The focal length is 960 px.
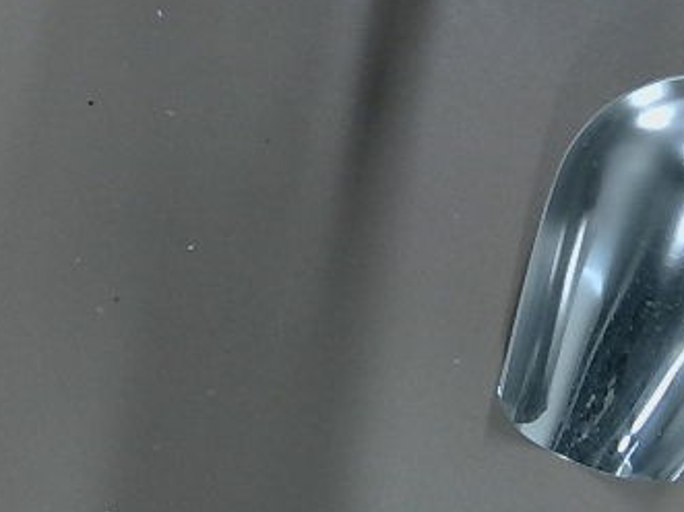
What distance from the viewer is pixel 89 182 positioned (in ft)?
1.232

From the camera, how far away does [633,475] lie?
33.9cm

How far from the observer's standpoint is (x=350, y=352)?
366 mm

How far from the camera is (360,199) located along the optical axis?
36.7cm

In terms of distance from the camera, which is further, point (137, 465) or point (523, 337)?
point (137, 465)

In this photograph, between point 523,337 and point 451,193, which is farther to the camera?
point 451,193

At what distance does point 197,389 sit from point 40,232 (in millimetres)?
85

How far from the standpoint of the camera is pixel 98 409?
373 mm

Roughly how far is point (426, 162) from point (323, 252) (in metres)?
0.053

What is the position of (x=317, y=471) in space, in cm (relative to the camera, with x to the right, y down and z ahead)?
(-0.9, 8.1, 36.6)

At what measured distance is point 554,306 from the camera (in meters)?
0.338

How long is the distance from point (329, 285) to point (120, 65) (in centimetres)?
11.8

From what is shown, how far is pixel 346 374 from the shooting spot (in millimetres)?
366

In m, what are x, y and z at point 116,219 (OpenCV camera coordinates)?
(-0.086, -0.014, 0.374)

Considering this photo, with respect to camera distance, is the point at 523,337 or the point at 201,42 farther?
the point at 201,42

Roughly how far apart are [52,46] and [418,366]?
0.188 metres

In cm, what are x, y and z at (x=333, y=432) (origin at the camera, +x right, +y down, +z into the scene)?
(-0.3, 6.6, 36.5)

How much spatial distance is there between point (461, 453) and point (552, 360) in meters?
0.052

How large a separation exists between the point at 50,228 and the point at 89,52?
7.0 cm

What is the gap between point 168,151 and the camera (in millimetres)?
373

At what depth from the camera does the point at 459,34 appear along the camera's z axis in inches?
14.39
